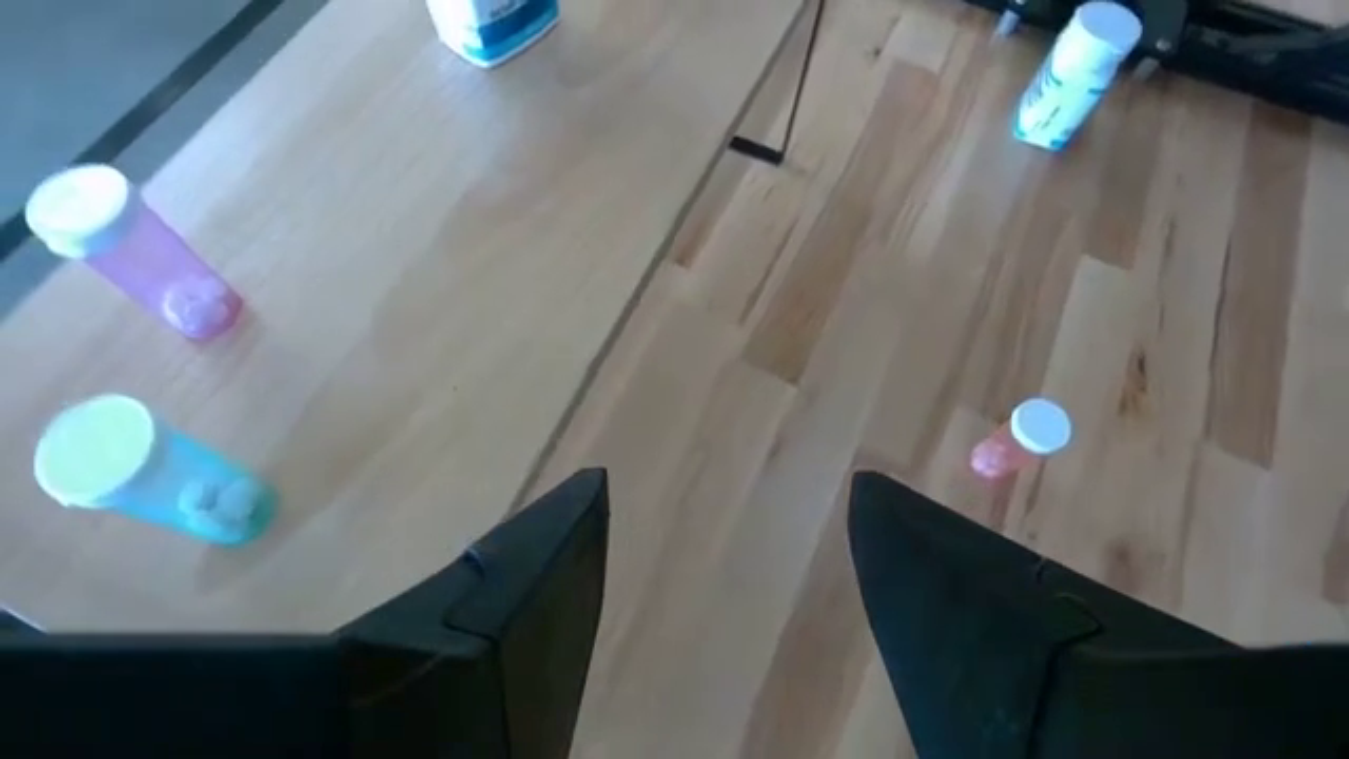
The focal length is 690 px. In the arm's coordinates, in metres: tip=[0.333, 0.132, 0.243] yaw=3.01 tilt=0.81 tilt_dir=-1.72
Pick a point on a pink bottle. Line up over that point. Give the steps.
Pink bottle: at (91, 218)
Where the gripper would land: (692, 654)
Error right in the picture ≈ -0.171 m
Error up in the picture ≈ 0.092 m
Picture right, in the arm's axes = (cos(yaw), sin(yaw)) = (cos(3.01), sin(3.01)) = (-0.991, 0.131)
Picture up, in the arm's axes = (-sin(yaw), cos(yaw)) = (-0.131, -0.991)
Move = error right · picture right + error up · picture up = -0.171 · (-0.991, 0.131) + 0.092 · (-0.131, -0.991) = (0.157, -0.114) m
Goal = tip + move = (0.333, 0.132) + (0.157, -0.114) = (0.490, 0.018) m
Length of the move = √(0.157² + (-0.114)²) = 0.194 m
Lined up before the move (within 0.02 m)? 0.194 ≥ 0.02, so no
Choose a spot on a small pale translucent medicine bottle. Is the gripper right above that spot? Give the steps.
Small pale translucent medicine bottle: at (119, 462)
Where the gripper would land: (692, 654)
Error right in the picture ≈ -0.141 m
Error up in the picture ≈ 0.023 m
Picture right, in the arm's axes = (cos(yaw), sin(yaw)) = (cos(3.01), sin(3.01)) = (-0.991, 0.131)
Picture up, in the arm's axes = (-sin(yaw), cos(yaw)) = (-0.131, -0.991)
Move = error right · picture right + error up · picture up = -0.141 · (-0.991, 0.131) + 0.023 · (-0.131, -0.991) = (0.137, -0.041) m
Goal = tip + move = (0.333, 0.132) + (0.137, -0.041) = (0.470, 0.091) m
Length of the move = √(0.137² + (-0.041)²) = 0.143 m
Lined up (within 0.02 m)? 0.143 ≥ 0.02, so no
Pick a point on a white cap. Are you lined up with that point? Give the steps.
White cap: at (1042, 424)
Where the gripper would land: (692, 654)
Error right in the picture ≈ 0.169 m
Error up in the picture ≈ 0.098 m
Picture right, in the arm's axes = (cos(yaw), sin(yaw)) = (cos(3.01), sin(3.01)) = (-0.991, 0.131)
Picture up, in the arm's axes = (-sin(yaw), cos(yaw)) = (-0.131, -0.991)
Move = error right · picture right + error up · picture up = 0.169 · (-0.991, 0.131) + 0.098 · (-0.131, -0.991) = (-0.180, -0.075) m
Goal = tip + move = (0.333, 0.132) + (-0.180, -0.075) = (0.153, 0.057) m
Length of the move = √((-0.180)² + (-0.075)²) = 0.195 m
Lined up (within 0.02 m)? 0.195 ≥ 0.02, so no
